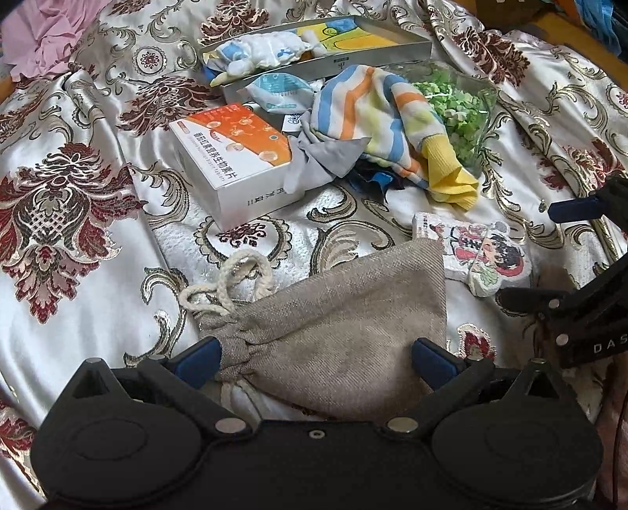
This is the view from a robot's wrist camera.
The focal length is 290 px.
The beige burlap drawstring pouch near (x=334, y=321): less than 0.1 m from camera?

Nope.

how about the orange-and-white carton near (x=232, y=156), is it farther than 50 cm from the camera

Nope.

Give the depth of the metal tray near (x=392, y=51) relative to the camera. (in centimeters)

Maybe 34.4 cm.

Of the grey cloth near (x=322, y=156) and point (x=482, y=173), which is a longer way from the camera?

Point (x=482, y=173).

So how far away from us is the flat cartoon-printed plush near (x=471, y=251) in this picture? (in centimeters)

It's about 18.7 cm away.

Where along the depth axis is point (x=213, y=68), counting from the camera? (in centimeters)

32.9 cm or so.

